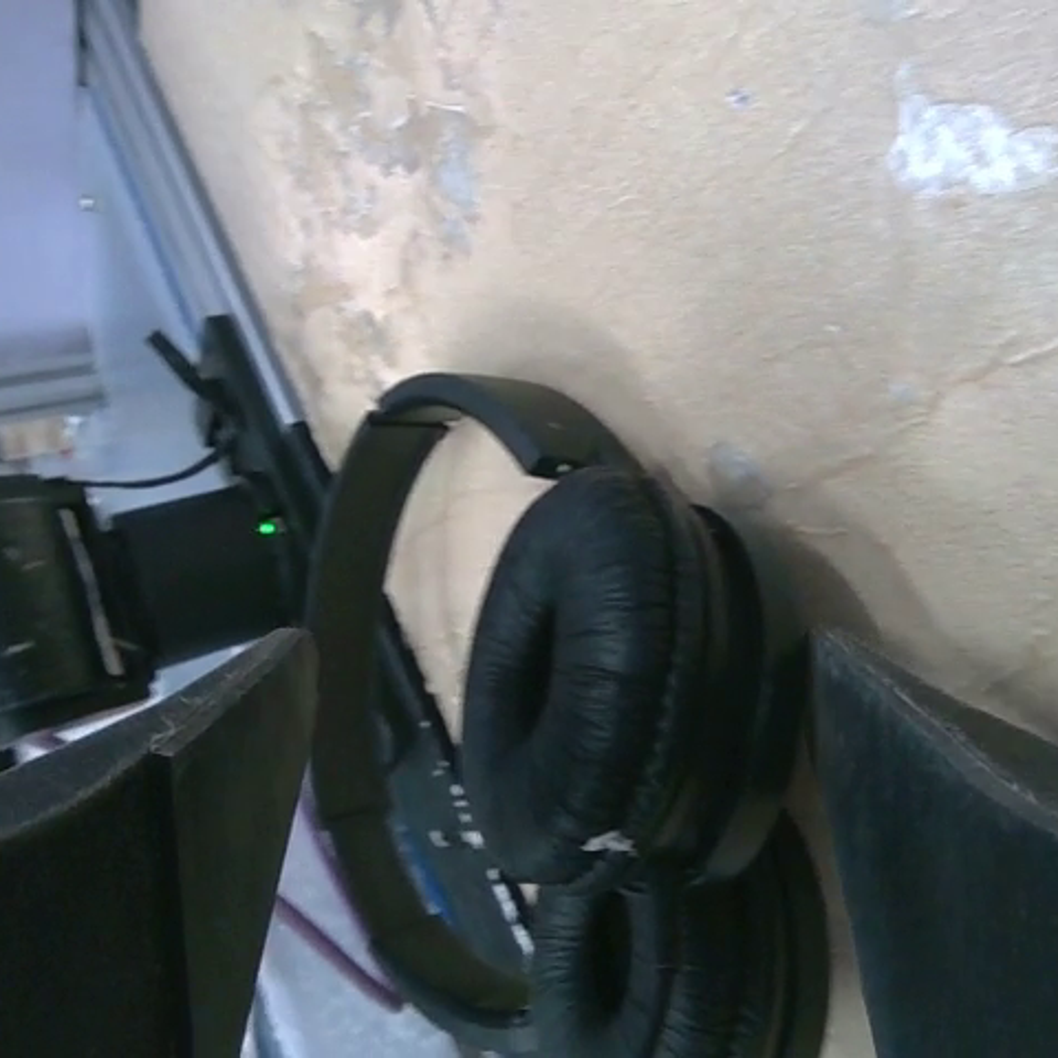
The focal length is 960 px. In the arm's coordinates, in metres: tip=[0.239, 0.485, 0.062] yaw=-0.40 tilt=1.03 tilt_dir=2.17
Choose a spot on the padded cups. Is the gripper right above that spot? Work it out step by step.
Padded cups: pixel (618, 662)
Where the gripper would land: (577, 634)
Gap right in the picture ≈ 0.010 m
Gap up in the picture ≈ 0.000 m
Picture right, in the arm's axes = (cos(yaw), sin(yaw)) = (cos(-0.40), sin(-0.40)) = (0.921, -0.389)
Picture up, in the arm's axes = (-sin(yaw), cos(yaw)) = (0.389, 0.921)
Move = gap right · picture right + gap up · picture up = 0.010 · (0.921, -0.389) + 0.000 · (0.389, 0.921) = (0.009, -0.004) m
Target = tip + move = (0.239, 0.485) + (0.009, -0.004) = (0.248, 0.481) m
Length of the move = √(0.009² + (-0.004)²) = 0.010 m
Lined up (within 0.02 m)? 0.010 < 0.02, so yes
